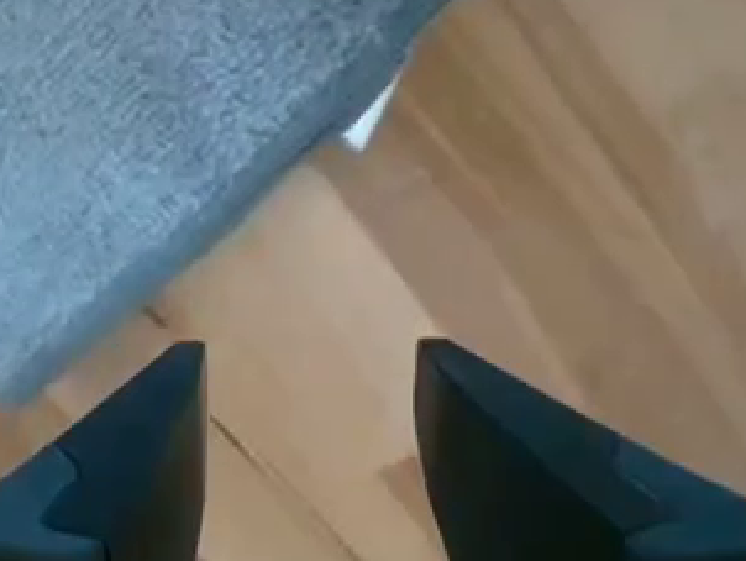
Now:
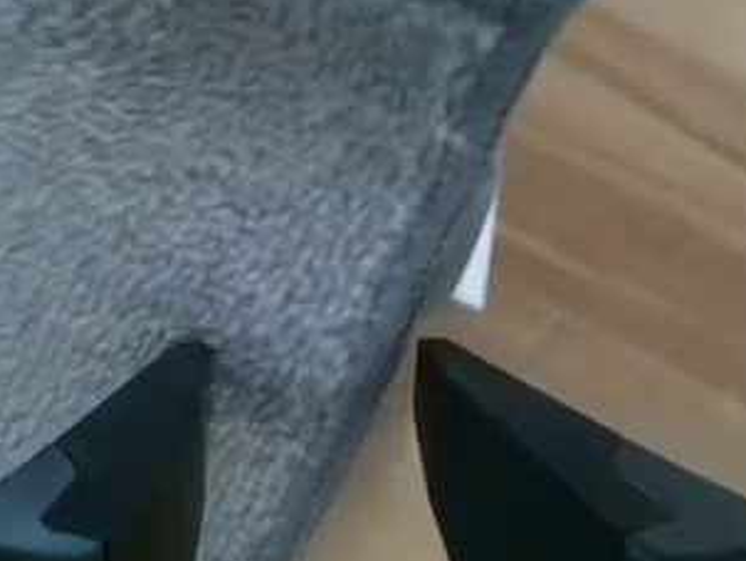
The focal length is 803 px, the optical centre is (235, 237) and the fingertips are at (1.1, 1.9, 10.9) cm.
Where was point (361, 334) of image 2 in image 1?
[269, 141]
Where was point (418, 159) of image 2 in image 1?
[351, 40]
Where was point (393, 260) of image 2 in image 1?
[310, 100]
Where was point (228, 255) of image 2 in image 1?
[207, 51]
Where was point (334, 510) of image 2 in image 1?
[213, 254]
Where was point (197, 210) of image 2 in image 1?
[199, 11]
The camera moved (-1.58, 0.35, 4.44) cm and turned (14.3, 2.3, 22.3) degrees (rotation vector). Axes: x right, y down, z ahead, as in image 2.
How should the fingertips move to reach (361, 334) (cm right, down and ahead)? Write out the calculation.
In image 1: (269, 141)
Lens distortion: small
Corrected for the turn = (269, 141) rotated by (-14.3, -2.3, -22.3) degrees = (237, 338)
Shift in x = 237 - 361 = -124 px
Pixels from centre = 237 - 235 = 2 px
Depth = (focal length * move right - pixels from centre * move ahead) / shift = (803 * (-1.58) - 2 * 4.44) / (-124) = (-1268.74 - 8.88) / (-124) = -1277.62 / (-124) = 10.3 cm
Right of the camera = (x - centre x) * depth / focal length = (361 - 235) * 10.3 / 803 = 1.6 cm
Down from the camera = (y - centre y) * depth / focal length = (334 - 237) * 10.3 / 803 = 1.2 cm
From the fingertips = (right, down, depth) - fingertips = (1.6, 1.2, 10.3) - (1.1, 1.9, 10.9) = (0.5, -0.7, -0.6) cm
Between the fingers? yes
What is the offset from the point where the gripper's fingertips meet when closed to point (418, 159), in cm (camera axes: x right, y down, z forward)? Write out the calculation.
In image 1: (351, 40)
Lens distortion: small
Corrected for the turn = (351, 40) rotated by (-14.3, -2.3, -22.3) degrees = (273, 218)
Shift in x = 273 - 418 = -145 px
Pixels from centre = 273 - 235 = 38 px
Depth = (focal length * move right - pixels from centre * move ahead) / shift = (803 * (-1.58) - 38 * 4.44) / (-145) = (-1268.74 - 168.72) / (-145) = -1437.46 / (-145) = 9.9 cm
Right of the camera = (x - centre x) * depth / focal length = (418 - 235) * 9.9 / 803 = 2.3 cm
Down from the camera = (y - centre y) * depth / focal length = (159 - 237) * 9.9 / 803 = -1.0 cm
From the fingertips = (right, down, depth) - fingertips = (2.3, -1.0, 9.9) - (1.1, 1.9, 10.9) = (1.2, -2.9, -1.0) cm
Between the fingers? no
